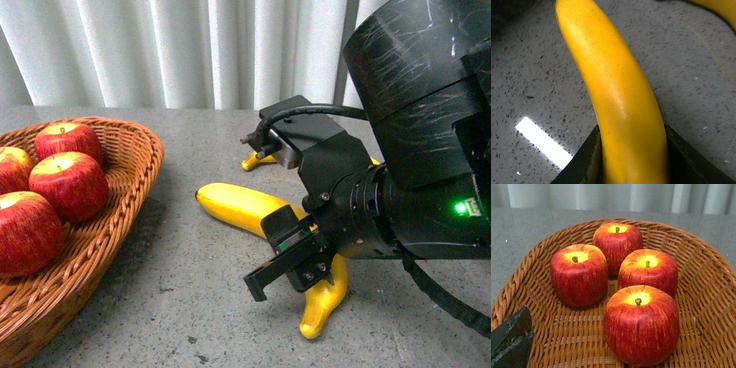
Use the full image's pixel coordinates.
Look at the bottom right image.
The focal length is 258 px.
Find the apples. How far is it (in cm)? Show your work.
Position in the image: (642, 322)
Opposite edges: (641, 285), (641, 366)
Apparent span = 366 − 285 = 81 px
True span ≈ 7.2 cm
Distance from the camera = focal length × true span ÷ apparent span = 258 × 7.2 ÷ 81 = 22.9 cm
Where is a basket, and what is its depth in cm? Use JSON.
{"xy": [715, 292], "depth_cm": 28.4}
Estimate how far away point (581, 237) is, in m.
0.391
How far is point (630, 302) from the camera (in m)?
0.229
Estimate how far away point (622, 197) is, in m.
0.654
